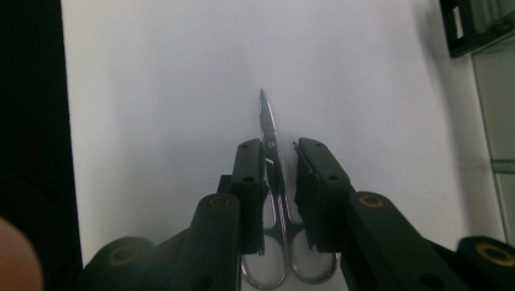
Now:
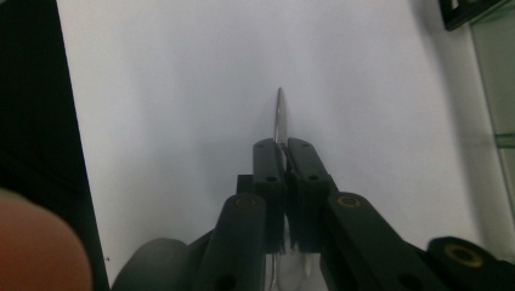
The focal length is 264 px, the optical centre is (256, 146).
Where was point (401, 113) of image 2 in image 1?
[404, 133]
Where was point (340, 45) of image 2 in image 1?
[349, 62]
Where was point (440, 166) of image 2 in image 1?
[439, 187]
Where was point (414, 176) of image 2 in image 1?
[414, 195]
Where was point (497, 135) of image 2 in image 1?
[493, 160]
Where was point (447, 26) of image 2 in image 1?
[452, 53]
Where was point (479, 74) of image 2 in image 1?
[478, 101]
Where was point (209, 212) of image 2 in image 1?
hidden
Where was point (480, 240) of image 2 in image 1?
hidden
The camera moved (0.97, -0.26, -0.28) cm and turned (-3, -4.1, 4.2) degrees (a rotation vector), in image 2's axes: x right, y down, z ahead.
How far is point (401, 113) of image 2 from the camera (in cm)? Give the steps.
Same point in image 1: (404, 133)
Lens distortion: small
Corrected for the turn = (404, 133) rotated by (3, 4.1, -4.2) degrees = (429, 106)
Disparity in x = 429 - 401 = 28 px
Pixels from centre = 429 - 256 = 173 px
Depth = (focal length · move right - pixels from centre · move ahead) / disparity = (264 · 0.97 - 173 · (-0.28)) / 28 = (256.08 - (-48.44)) / 28 = 304.52 / 28 = 10.9 cm
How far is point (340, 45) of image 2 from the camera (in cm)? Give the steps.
Same point in image 1: (349, 62)
Lens distortion: small
Corrected for the turn = (349, 62) rotated by (3, 4.1, -4.2) degrees = (366, 36)
Disparity in x = 366 - 340 = 26 px
Pixels from centre = 366 - 256 = 110 px
Depth = (focal length · move right - pixels from centre · move ahead) / disparity = (264 · 0.97 - 110 · (-0.28)) / 26 = (256.08 - (-30.8)) / 26 = 286.88 / 26 = 11.0 cm
